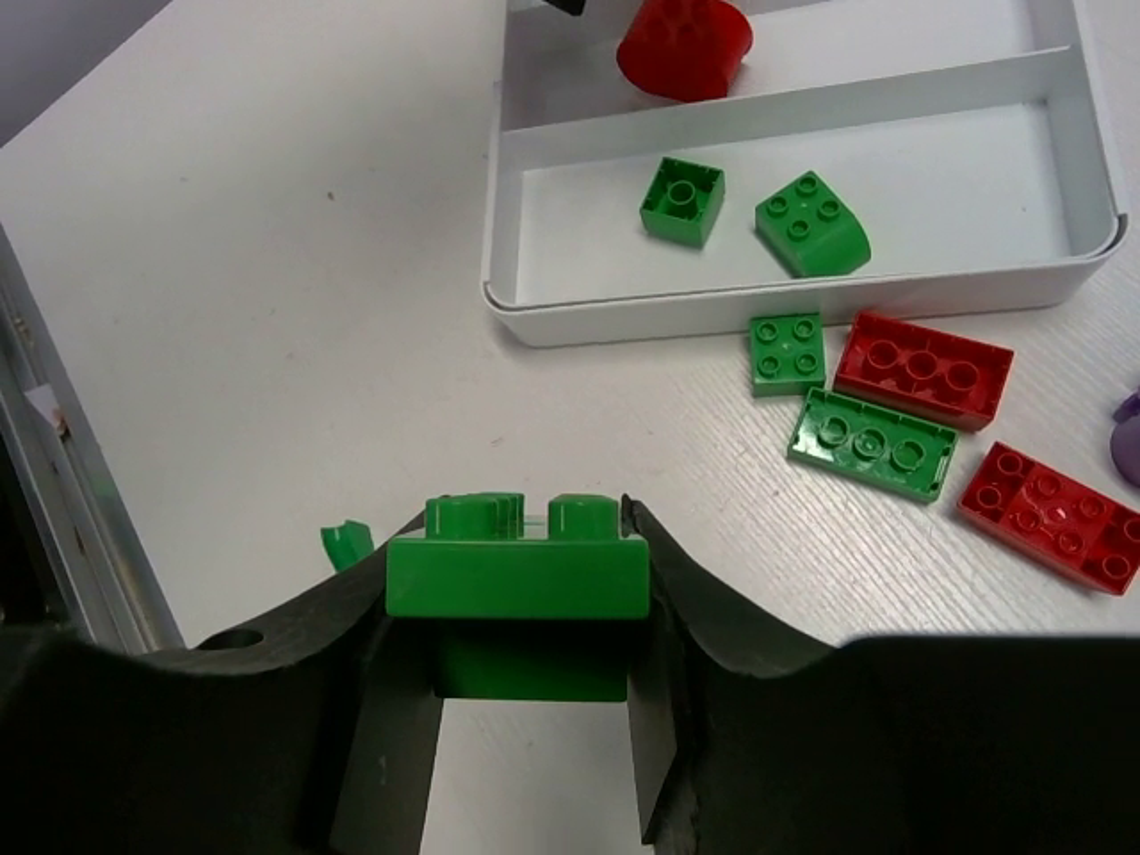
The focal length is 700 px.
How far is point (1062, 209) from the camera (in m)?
0.309
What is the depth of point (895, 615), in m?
0.291
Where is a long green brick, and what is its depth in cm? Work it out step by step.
Pixel: (485, 561)
Endpoints: (387, 556), (647, 556)
Size in pixels = 647 − 387 = 260 px
Real size ≈ 3.4 cm
Distance from the camera = focal length × real size / size in pixels = 700 × 3.4 / 260 = 9.2 cm
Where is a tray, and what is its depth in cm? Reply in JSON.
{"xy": [948, 116], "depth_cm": 33.4}
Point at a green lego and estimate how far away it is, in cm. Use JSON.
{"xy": [809, 230], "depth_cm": 31.4}
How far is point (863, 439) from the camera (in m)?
0.305
